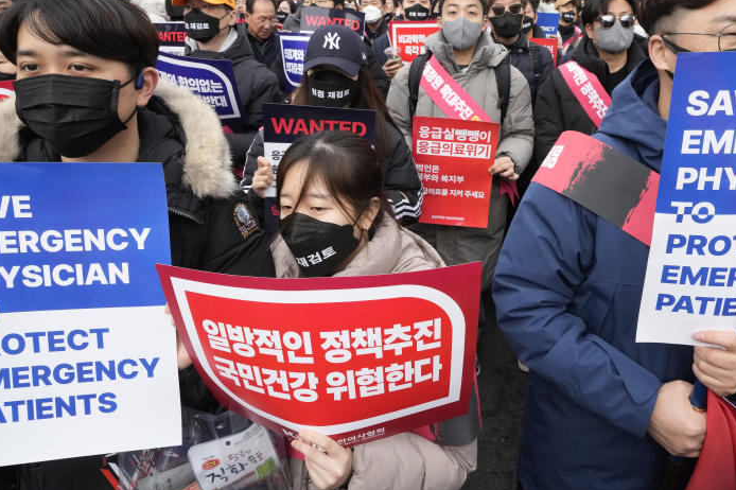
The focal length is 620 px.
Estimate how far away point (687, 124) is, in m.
0.70
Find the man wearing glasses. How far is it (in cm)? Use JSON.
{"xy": [596, 58], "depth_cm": 197.4}
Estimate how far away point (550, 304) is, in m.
0.87
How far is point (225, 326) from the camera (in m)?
0.77
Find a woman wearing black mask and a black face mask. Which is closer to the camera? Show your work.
Woman wearing black mask: at (347, 91), depth ≈ 145.2 cm
Black face mask: at (70, 111), depth ≈ 87.0 cm
Depths: 87.0 < 145.2
Closer: black face mask
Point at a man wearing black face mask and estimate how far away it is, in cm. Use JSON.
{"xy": [227, 47], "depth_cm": 186.9}
